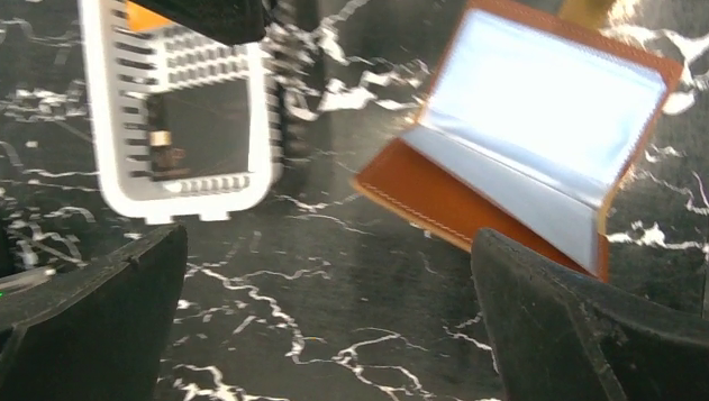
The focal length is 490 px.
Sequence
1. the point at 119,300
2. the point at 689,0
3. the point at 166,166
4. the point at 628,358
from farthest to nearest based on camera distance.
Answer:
the point at 166,166, the point at 689,0, the point at 119,300, the point at 628,358

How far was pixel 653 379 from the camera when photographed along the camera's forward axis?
0.069m

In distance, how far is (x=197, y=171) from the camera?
0.287m

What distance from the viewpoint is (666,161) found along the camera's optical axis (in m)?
0.234

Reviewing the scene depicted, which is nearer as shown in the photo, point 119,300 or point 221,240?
point 119,300

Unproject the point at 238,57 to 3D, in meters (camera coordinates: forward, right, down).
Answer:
(0.282, -0.069, -0.085)

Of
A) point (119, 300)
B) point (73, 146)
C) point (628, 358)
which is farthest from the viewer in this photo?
point (73, 146)

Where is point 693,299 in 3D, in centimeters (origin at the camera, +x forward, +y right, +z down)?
(23.6, 16.0, 4.6)

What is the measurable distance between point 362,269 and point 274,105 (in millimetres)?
108

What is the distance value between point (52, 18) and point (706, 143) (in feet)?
1.306

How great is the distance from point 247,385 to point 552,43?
10.22 inches

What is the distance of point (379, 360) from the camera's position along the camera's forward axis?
279mm

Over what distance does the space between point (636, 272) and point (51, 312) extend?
0.813 feet

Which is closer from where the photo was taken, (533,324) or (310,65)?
(533,324)

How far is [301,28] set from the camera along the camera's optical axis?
0.276 m

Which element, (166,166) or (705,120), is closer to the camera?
(705,120)

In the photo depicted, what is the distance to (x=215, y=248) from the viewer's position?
30.1 cm

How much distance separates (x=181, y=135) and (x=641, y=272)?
0.848 feet

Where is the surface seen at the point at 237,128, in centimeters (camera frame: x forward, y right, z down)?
(27.8, -6.8, -4.2)

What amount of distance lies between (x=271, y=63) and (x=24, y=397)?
9.32 inches

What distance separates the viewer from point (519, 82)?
0.237m

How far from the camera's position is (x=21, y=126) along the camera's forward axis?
13.21 inches

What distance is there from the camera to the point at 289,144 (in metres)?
0.283
